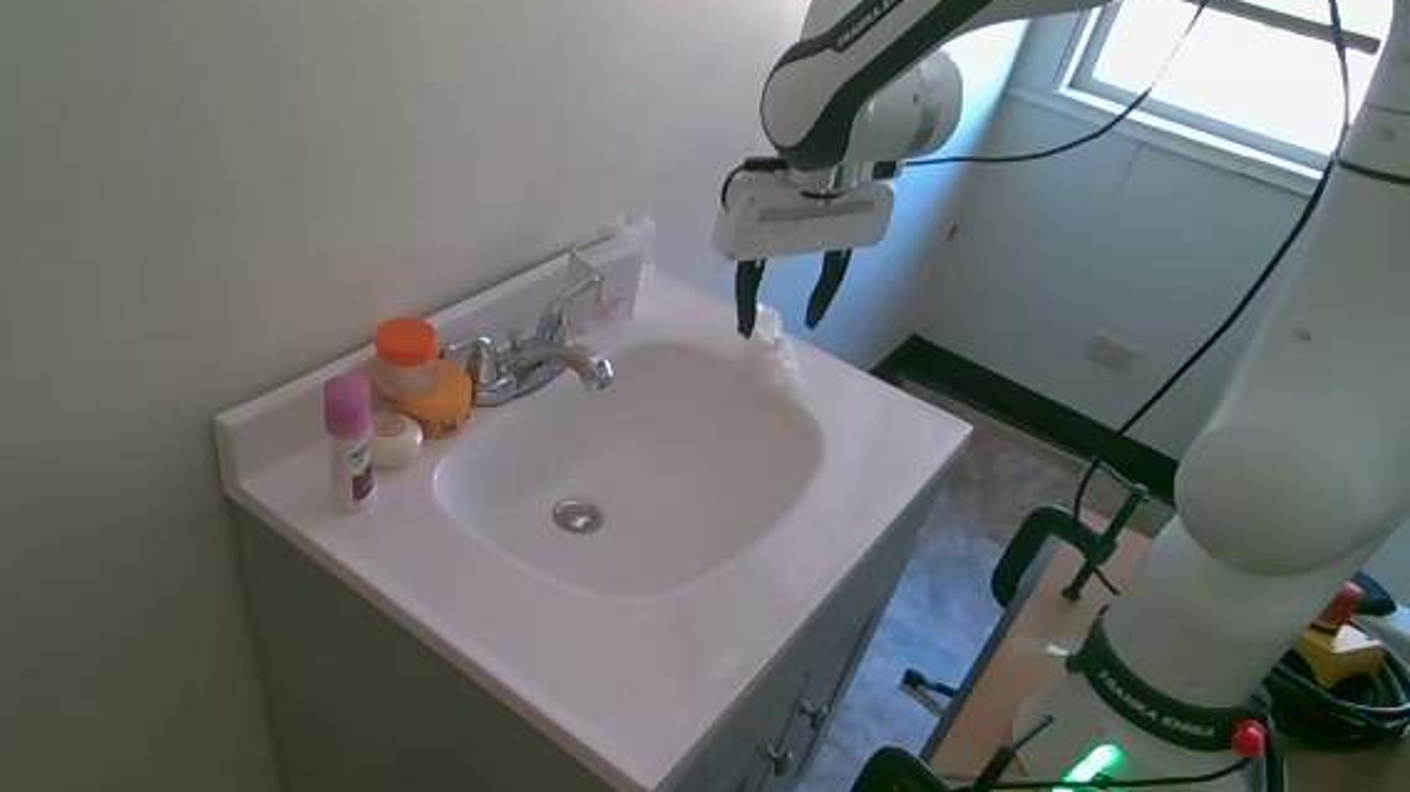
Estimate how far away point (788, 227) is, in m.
0.98
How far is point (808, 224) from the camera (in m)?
0.99
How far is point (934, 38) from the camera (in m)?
0.70
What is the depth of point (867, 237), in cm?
103.7
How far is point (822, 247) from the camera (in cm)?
102.0
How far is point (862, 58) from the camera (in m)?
0.74
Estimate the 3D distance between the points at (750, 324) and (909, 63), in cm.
36.1
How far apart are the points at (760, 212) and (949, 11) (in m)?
0.30
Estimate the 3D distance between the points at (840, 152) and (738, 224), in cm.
16.1
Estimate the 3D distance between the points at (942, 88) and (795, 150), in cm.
13.7
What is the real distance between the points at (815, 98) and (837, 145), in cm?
4.3
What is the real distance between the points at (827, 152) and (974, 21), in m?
0.15
